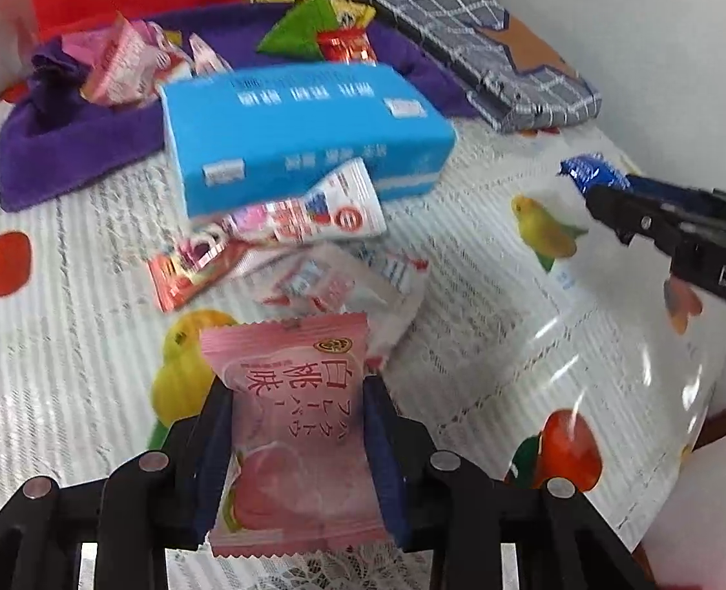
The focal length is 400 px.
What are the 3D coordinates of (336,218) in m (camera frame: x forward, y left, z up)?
(0.194, 0.013, 0.038)

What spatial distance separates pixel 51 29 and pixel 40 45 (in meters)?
0.020

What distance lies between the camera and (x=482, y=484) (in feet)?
0.229

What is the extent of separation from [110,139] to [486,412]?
0.262 m

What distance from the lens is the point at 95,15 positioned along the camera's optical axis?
254mm

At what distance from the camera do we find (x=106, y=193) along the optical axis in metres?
0.201

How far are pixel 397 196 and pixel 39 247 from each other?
222mm

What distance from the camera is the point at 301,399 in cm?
10.0

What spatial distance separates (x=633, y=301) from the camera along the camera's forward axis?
0.261m

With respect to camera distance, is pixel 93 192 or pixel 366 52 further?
pixel 366 52

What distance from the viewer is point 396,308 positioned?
189 mm

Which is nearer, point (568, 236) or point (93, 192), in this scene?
point (93, 192)

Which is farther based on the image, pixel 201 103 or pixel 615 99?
pixel 615 99

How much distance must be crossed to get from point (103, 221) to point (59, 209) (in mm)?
37

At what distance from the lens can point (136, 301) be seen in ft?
0.565

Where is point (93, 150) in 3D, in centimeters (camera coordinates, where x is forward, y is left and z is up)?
(18.7, 15.9, 8.8)

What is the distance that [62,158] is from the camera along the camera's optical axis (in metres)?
0.178

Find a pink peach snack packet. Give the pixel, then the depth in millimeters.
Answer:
(292, 430), 96 millimeters
